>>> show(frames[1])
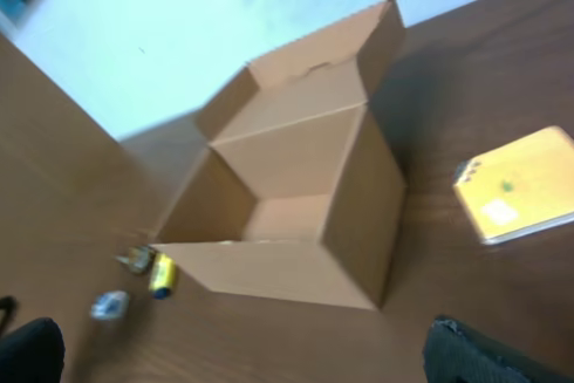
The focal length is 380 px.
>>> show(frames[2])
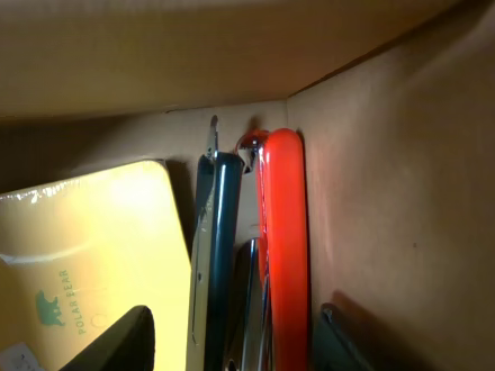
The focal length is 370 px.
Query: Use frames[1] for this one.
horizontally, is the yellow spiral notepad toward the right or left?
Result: right
